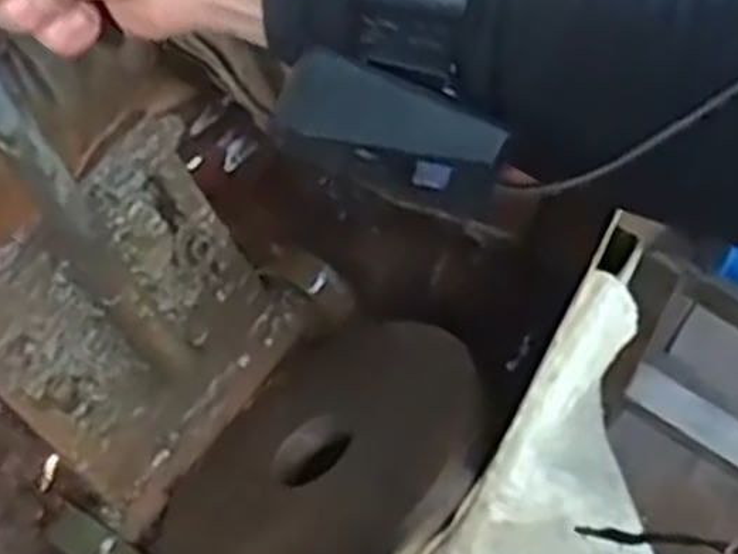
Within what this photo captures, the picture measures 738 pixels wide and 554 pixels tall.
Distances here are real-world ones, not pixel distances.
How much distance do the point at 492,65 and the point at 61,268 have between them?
279 millimetres

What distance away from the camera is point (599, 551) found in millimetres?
614

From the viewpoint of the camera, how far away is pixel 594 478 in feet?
2.197

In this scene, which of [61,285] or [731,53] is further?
[61,285]

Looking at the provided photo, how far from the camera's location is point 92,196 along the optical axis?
1.727 feet

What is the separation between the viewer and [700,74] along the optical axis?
300mm

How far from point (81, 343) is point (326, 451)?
145mm

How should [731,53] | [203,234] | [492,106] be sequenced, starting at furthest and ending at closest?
[203,234], [492,106], [731,53]

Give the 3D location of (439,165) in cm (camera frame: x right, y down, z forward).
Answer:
(2.1, -3.4, 32.2)

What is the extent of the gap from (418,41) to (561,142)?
55 millimetres

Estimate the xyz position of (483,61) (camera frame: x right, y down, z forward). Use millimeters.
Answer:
(35, -65, 322)

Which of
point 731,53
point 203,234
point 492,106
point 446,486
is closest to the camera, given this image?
point 731,53

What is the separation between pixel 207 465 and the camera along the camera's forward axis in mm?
630

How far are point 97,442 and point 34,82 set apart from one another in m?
0.199

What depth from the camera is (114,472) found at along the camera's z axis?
575 millimetres

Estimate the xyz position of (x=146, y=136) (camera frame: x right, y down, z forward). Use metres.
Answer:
(-0.113, -0.071, 0.541)

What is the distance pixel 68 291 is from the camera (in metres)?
0.526

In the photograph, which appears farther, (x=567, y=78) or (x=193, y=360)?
(x=193, y=360)

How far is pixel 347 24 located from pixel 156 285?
267 mm

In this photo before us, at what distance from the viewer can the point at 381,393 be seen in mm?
589

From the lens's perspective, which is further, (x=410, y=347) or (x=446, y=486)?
(x=410, y=347)

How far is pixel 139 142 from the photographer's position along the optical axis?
53.9cm
